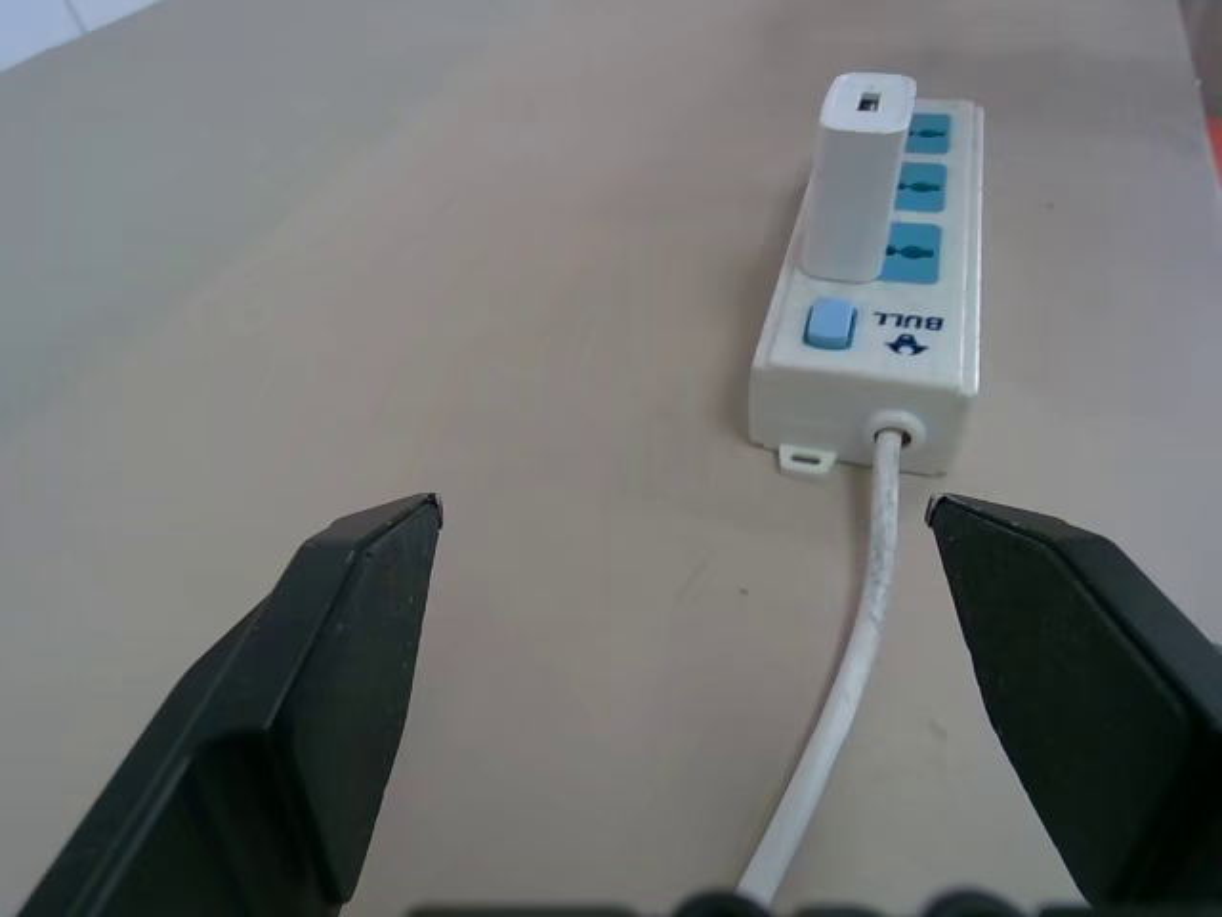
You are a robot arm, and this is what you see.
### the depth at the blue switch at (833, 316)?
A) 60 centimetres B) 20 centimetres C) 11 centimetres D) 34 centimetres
B) 20 centimetres

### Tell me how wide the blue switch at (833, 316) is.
1 centimetre

